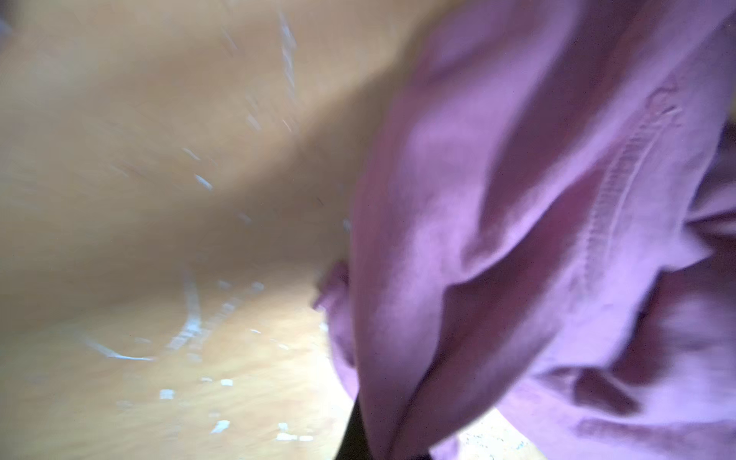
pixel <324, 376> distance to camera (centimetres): 18
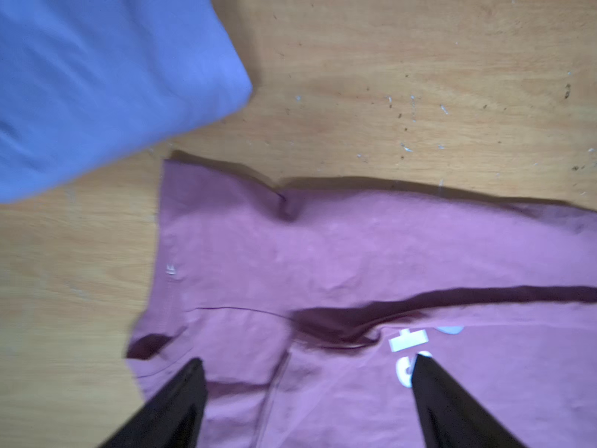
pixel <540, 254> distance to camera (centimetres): 23
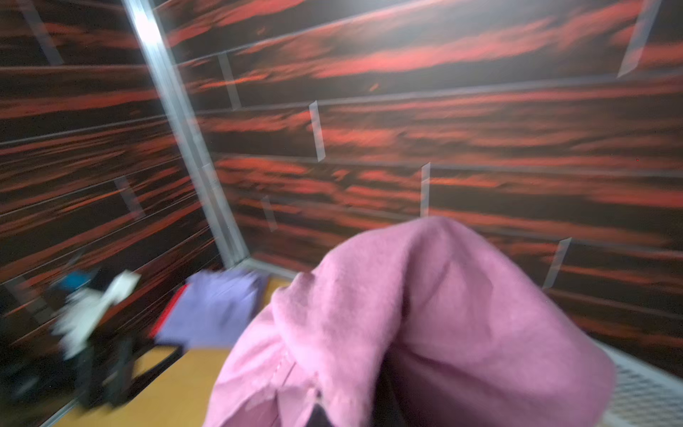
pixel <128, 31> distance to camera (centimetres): 56
